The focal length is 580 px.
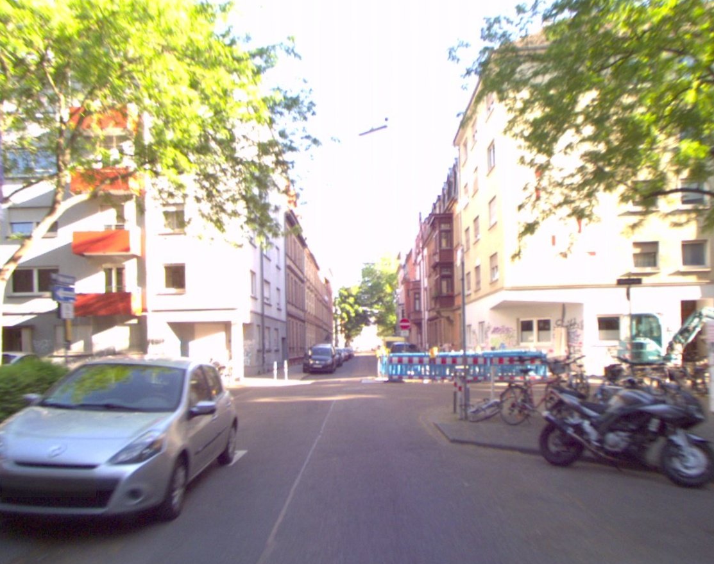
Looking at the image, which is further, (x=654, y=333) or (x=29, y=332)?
(x=29, y=332)

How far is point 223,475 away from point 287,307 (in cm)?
3501

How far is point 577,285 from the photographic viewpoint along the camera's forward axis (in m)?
25.9

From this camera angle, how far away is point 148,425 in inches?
217

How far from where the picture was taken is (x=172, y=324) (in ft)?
89.1

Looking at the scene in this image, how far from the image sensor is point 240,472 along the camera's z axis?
7823 millimetres

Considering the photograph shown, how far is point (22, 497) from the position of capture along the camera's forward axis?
4.42 meters

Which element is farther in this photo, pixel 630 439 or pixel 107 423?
pixel 630 439

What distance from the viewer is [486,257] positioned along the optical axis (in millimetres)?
30851

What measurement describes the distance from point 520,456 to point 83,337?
24256 mm

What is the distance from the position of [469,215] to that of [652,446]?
30524 mm

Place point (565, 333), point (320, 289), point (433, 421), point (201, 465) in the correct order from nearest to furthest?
1. point (201, 465)
2. point (433, 421)
3. point (565, 333)
4. point (320, 289)

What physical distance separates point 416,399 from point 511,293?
448 inches

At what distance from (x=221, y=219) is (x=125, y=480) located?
1861 cm

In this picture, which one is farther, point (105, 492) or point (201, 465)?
point (201, 465)

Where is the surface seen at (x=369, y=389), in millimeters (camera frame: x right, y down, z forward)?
(427, 3754, 19937)

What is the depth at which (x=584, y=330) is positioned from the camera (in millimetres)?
25777

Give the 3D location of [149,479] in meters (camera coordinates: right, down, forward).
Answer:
(-1.77, 1.69, 4.82)

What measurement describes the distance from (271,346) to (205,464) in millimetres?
28952

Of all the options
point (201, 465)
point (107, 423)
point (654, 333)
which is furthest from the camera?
point (654, 333)

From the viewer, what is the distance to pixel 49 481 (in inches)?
176

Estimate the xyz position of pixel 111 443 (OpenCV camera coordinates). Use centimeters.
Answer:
(-217, 143, 503)

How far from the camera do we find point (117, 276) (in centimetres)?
2738
